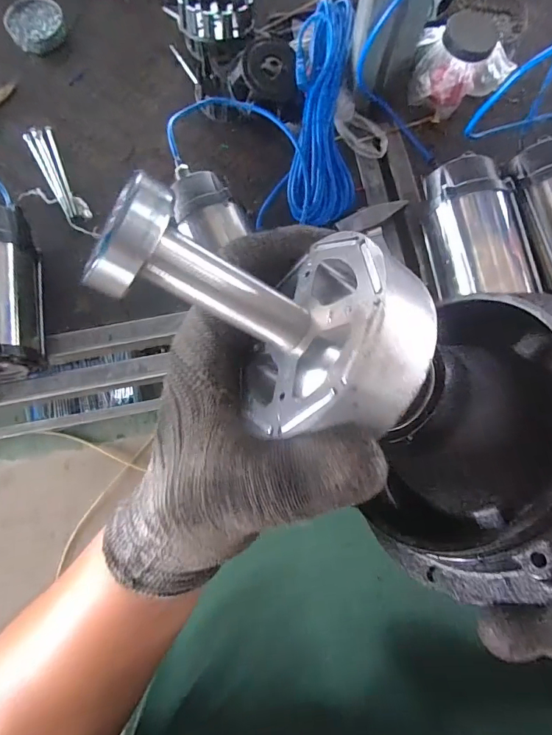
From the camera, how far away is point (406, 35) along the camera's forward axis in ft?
2.071

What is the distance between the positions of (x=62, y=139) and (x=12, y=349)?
43.2 cm

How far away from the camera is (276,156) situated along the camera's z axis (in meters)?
0.744

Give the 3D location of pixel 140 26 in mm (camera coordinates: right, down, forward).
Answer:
(-266, -670, 808)

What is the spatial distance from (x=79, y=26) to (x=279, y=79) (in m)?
0.439

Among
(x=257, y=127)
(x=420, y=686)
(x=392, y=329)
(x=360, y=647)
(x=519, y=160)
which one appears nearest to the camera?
(x=392, y=329)

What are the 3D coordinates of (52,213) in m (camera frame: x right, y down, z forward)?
(-0.392, -0.270, 0.728)

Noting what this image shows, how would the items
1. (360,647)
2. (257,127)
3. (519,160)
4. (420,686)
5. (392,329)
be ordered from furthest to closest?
(257,127) > (519,160) > (360,647) > (420,686) > (392,329)

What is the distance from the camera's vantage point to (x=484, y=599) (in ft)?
0.568

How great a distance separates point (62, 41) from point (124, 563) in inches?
40.08

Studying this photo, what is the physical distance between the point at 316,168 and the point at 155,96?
1.186ft

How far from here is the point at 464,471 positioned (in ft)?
0.611

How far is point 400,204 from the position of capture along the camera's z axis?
687 mm

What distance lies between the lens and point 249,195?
0.770 metres

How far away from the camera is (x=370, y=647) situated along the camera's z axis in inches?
9.53

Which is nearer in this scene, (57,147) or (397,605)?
(397,605)

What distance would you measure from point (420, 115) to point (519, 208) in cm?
30.1

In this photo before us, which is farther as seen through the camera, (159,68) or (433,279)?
(159,68)

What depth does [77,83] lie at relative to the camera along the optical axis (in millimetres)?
797

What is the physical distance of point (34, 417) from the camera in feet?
4.536

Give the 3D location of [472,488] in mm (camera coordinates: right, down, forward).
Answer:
(84, 52, 184)

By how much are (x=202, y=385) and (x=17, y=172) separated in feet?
2.684

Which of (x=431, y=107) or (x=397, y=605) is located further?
(x=431, y=107)
